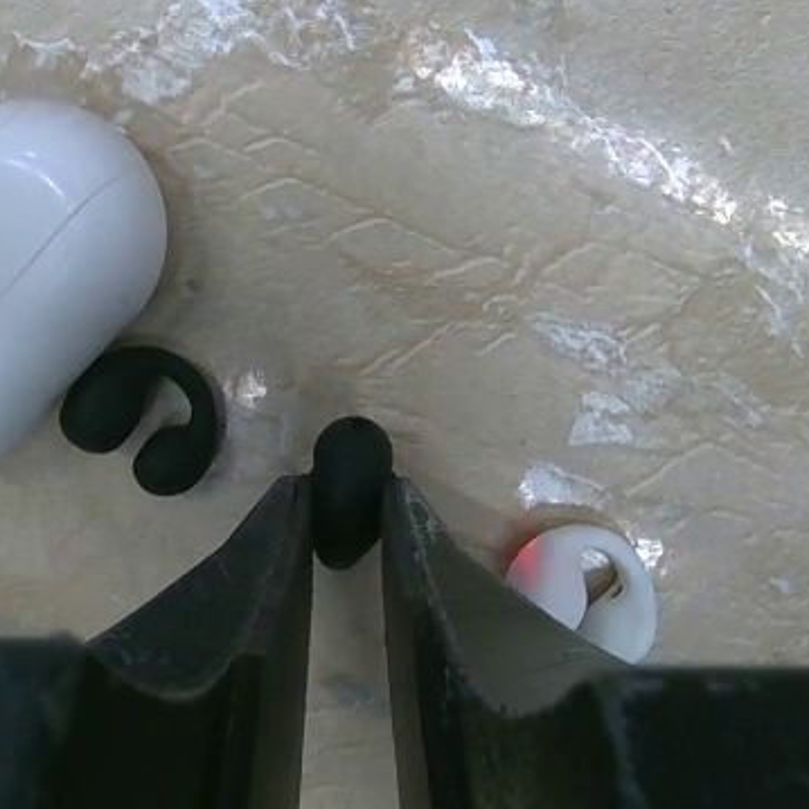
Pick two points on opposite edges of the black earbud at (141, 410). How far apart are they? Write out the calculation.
Actual span ~ 2.6 cm
Opposite edges: (85, 374), (214, 456)
Apparent span = sqrt((214 - 85)**2 + (456 - 374)**2) = 153 px
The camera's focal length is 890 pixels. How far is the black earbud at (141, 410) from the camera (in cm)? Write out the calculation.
Depth = focal length * actual span / apparent span = 890 * 2.6 / 153 = 15.1 cm
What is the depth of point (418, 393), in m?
0.156
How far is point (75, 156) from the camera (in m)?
0.130
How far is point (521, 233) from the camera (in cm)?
14.9
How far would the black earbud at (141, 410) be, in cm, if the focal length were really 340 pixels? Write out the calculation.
Depth = focal length * actual span / apparent span = 340 * 2.6 / 153 = 5.8 cm
